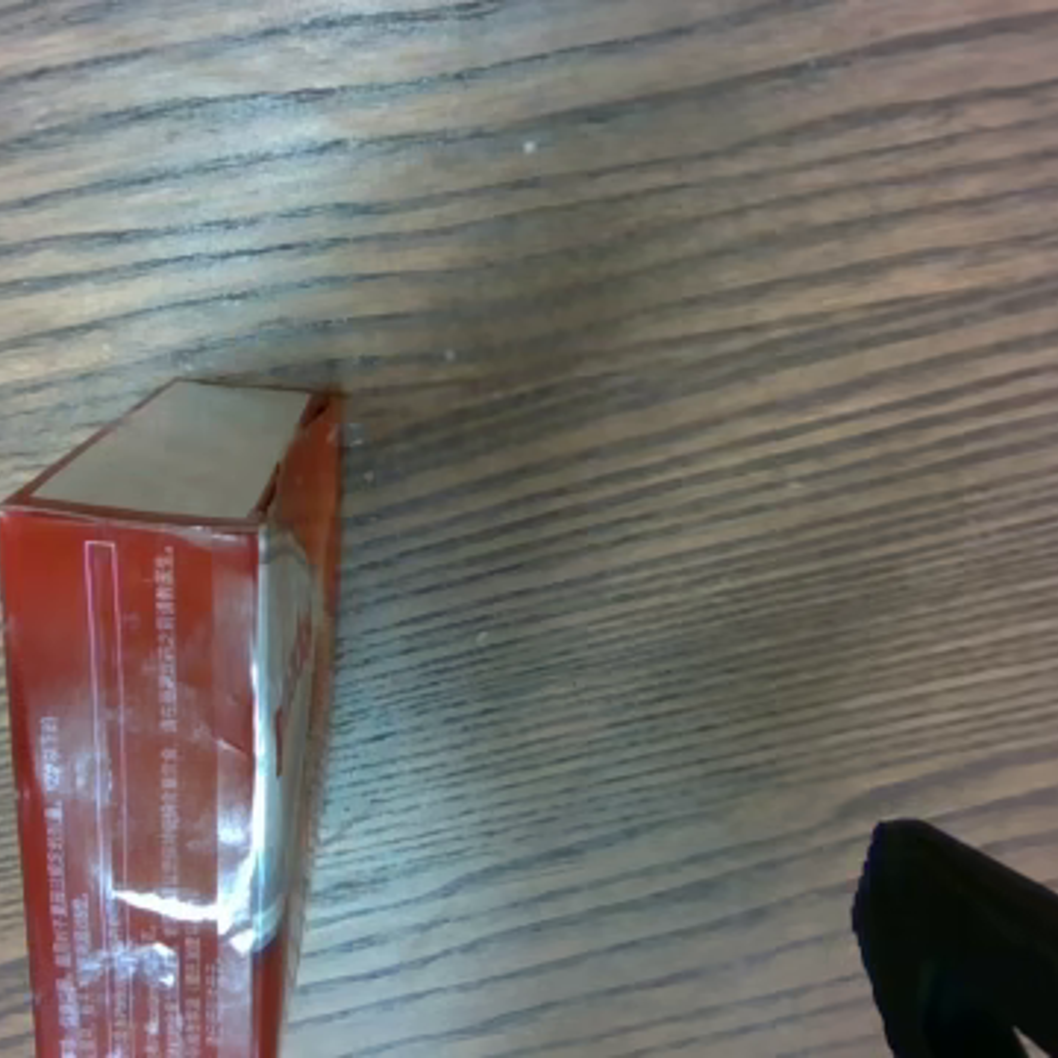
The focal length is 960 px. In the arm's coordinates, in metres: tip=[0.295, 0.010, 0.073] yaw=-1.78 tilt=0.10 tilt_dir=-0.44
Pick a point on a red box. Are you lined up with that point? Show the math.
Red box: pixel (168, 542)
Where the gripper would land: (382, 567)
Error right in the picture ~ -0.020 m
Error up in the picture ~ 0.035 m
Picture right, in the arm's axes = (cos(yaw), sin(yaw)) = (cos(-1.78), sin(-1.78)) = (-0.208, -0.978)
Picture up, in the arm's axes = (-sin(yaw), cos(yaw)) = (0.978, -0.208)
Move = error right * picture right + error up * picture up = -0.020 * (-0.208, -0.978) + 0.035 * (0.978, -0.208) = (0.038, 0.012) m
Target = tip + move = (0.295, 0.010) + (0.038, 0.012) = (0.333, 0.022) m
Length of the move = sqrt(0.038**2 + 0.012**2) = 0.040 m
Lined up (within 0.02 m)? 0.040 >= 0.02, so no
